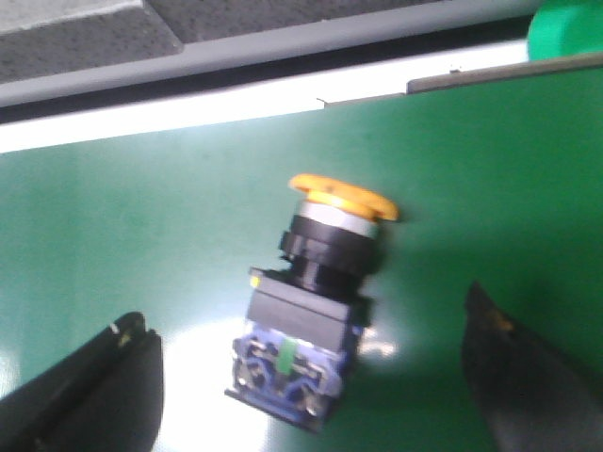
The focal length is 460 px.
Distance between end-effector fingertips and the green roller @ [565, 28]? Answer: 7.3 in
How far must the fingertips go to be at the button @ [316, 301]? Answer: 0.9 in
